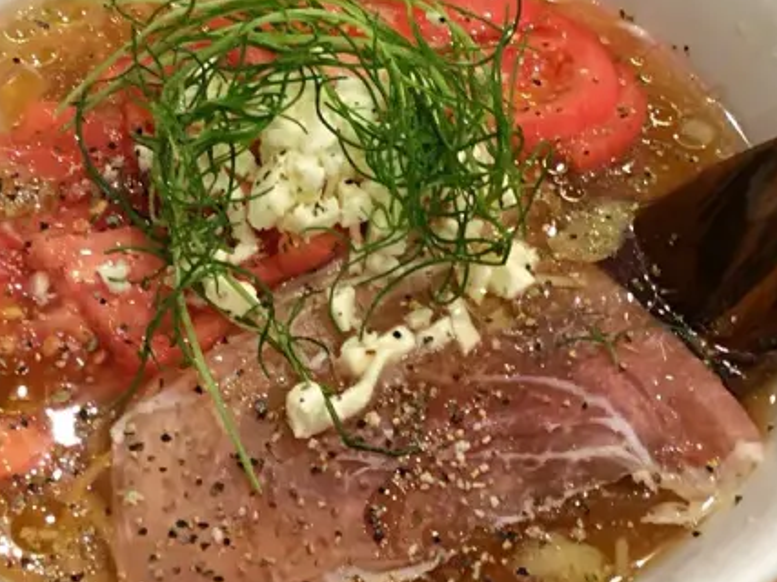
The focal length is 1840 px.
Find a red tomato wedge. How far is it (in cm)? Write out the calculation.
Pixel: (532, 60)
Endpoints: (368, 0), (614, 110)
Apparent span = √((614 - 368)² + (110 - 0)²) = 269 px
Physical span ≈ 4.8 cm
Depth = focal length · physical span / apparent span = 1840 · 4.8 / 269 = 32.8 cm
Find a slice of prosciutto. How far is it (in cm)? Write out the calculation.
Pixel: (424, 466)
Endpoints: (119, 537), (714, 379)
Apparent span = √((714 - 119)² + (537 - 379)²) = 616 px
Physical span ≈ 9.4 cm
Depth = focal length · physical span / apparent span = 1840 · 9.4 / 616 = 28.1 cm
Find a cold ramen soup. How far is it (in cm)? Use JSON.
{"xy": [282, 295], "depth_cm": 29.0}
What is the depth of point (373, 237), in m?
0.29
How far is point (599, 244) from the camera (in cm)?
31.3
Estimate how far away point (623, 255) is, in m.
0.31
